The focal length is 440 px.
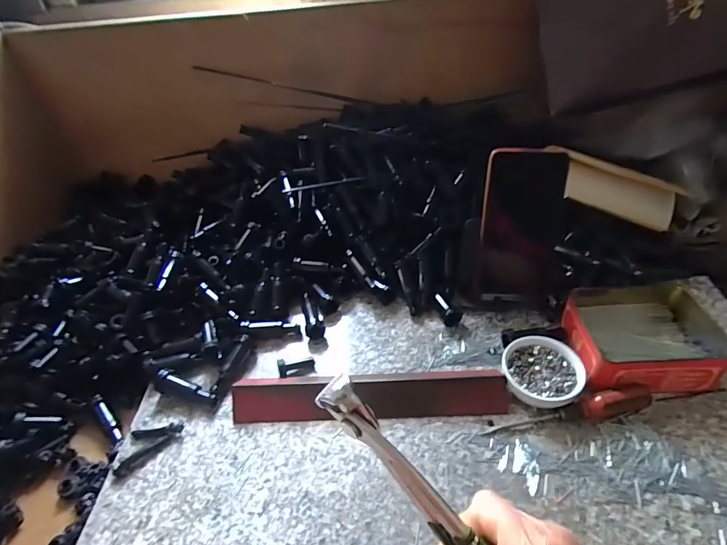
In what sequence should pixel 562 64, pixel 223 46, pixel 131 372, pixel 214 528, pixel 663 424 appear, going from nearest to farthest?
pixel 214 528
pixel 663 424
pixel 131 372
pixel 562 64
pixel 223 46

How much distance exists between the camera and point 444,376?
420 mm

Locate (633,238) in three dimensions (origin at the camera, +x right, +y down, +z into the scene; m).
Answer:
(0.325, -0.041, 0.525)

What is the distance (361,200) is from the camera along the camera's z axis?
564mm

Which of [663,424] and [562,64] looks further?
[562,64]

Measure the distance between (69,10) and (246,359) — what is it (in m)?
0.66

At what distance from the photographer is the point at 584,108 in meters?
0.54

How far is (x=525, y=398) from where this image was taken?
404 millimetres

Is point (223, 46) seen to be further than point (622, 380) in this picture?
Yes

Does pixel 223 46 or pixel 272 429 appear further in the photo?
pixel 223 46

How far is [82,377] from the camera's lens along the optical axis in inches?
18.47

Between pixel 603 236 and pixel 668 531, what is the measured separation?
302mm

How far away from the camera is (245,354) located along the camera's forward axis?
1.559 ft

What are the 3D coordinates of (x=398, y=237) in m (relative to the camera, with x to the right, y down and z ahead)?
(0.043, -0.045, 0.548)

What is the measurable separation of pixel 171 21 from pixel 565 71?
0.52 meters

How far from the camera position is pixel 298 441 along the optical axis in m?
0.40

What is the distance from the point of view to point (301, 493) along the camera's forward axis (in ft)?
1.21

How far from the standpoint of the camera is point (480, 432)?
398 mm

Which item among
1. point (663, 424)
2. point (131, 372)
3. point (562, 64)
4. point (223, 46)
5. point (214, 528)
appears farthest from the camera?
point (223, 46)

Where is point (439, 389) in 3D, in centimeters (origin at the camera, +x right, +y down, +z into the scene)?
(7.3, 11.2, 41.8)

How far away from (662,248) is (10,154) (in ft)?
2.97

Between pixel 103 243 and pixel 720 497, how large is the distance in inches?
27.45

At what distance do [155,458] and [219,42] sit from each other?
21.12 inches
